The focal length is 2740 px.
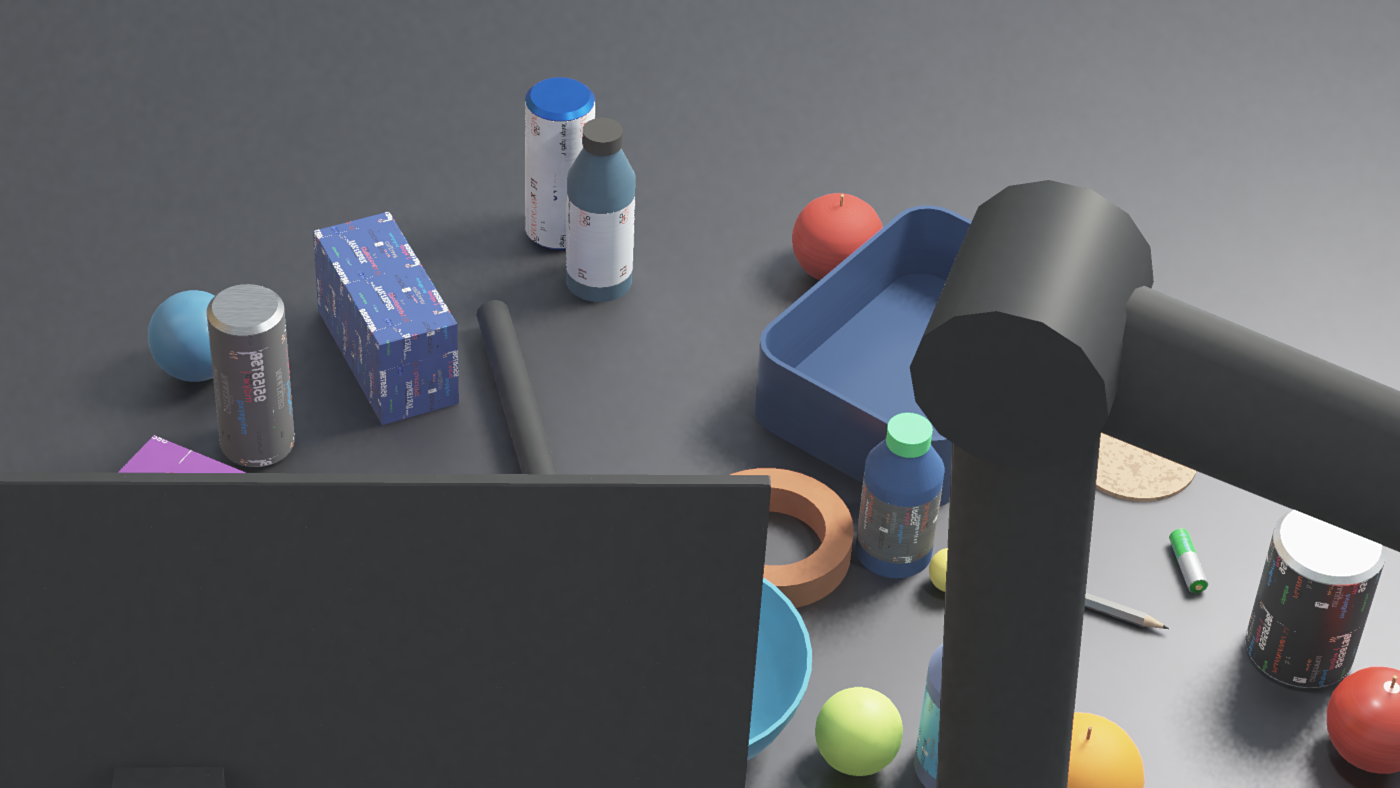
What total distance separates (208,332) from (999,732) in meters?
0.82

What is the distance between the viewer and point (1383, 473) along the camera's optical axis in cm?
113.3

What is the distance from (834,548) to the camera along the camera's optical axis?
1.89 meters

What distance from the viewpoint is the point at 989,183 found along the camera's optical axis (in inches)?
87.97

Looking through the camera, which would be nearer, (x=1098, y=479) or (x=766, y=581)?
(x=766, y=581)

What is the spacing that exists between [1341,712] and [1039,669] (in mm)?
604

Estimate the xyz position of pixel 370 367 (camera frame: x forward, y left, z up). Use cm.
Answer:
(197.9, 23.8, 1.9)

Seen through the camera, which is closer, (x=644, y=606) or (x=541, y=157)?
(x=644, y=606)

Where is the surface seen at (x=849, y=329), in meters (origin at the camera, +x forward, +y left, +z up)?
(2.090, -0.114, 0.049)

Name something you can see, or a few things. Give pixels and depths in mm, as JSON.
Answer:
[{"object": "box", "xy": [386, 317], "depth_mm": 1962}, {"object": "can", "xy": [251, 375], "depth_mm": 1892}]

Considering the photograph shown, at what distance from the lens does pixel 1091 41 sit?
2387mm

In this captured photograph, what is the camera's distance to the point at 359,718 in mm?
1383

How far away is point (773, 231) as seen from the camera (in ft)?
7.14

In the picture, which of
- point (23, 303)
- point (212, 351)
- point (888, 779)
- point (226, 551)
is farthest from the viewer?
point (23, 303)

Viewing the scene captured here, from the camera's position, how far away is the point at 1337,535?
1801 mm

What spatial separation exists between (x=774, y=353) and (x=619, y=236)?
0.509ft

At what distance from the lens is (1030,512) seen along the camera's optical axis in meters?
1.17

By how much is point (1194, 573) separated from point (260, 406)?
0.66 m
